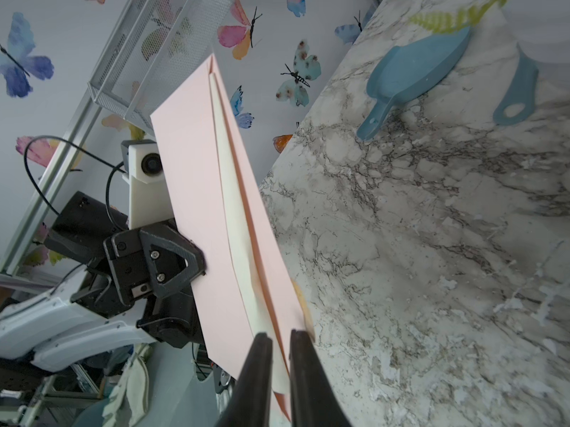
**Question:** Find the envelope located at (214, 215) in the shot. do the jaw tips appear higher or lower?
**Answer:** Lower.

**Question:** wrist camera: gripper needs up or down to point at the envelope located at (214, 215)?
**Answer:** Up.

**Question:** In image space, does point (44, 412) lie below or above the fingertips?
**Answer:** Below.

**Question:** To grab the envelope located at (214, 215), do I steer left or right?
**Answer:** Left.

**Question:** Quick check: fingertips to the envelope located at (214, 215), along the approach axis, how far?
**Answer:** 6.5 centimeters.

